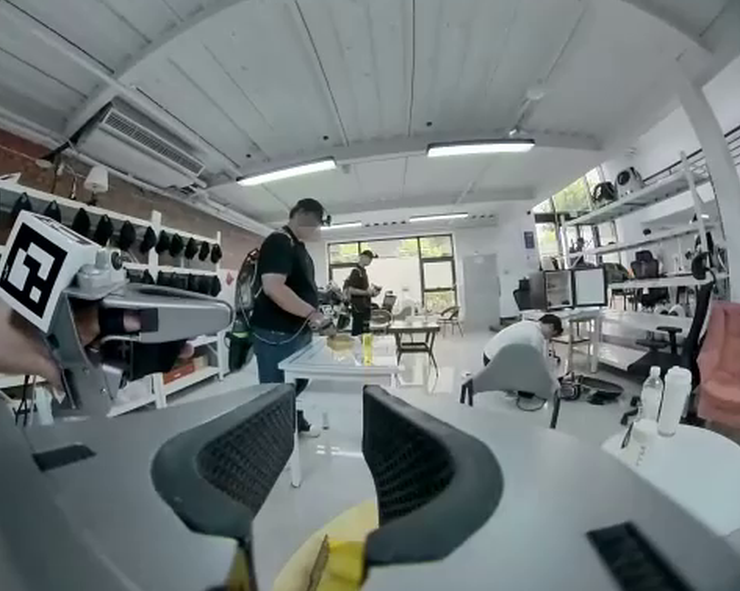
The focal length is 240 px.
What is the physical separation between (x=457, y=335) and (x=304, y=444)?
4565mm

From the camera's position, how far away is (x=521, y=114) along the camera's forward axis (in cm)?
196.8

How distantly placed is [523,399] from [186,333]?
284.0 centimetres

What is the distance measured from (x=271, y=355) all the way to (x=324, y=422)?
0.984 m

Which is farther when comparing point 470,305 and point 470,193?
point 470,305

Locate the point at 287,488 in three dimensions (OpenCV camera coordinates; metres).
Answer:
(-0.443, 1.178, 1.173)

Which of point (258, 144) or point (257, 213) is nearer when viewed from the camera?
point (258, 144)

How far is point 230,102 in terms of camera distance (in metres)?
1.522

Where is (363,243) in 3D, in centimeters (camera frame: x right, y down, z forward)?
(-12.5, -117.9, 527.6)

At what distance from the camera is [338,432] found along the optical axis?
1.842 meters

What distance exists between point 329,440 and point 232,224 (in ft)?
13.385

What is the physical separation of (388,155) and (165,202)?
3.081 m

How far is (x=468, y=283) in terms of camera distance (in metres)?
5.658

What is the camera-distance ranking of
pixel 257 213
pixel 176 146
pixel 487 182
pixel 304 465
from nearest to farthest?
pixel 304 465 → pixel 176 146 → pixel 487 182 → pixel 257 213

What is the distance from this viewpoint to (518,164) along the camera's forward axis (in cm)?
314.4

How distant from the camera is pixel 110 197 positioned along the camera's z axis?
5.064 feet

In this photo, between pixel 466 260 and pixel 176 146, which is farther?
pixel 466 260

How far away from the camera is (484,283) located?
563.2cm

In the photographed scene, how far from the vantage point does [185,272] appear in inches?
85.24

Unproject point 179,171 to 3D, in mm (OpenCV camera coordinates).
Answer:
(-2177, -1436, 1973)

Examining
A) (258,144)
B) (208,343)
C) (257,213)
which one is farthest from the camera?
(257,213)

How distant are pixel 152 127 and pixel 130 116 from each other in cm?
29.4

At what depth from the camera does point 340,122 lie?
2.113m
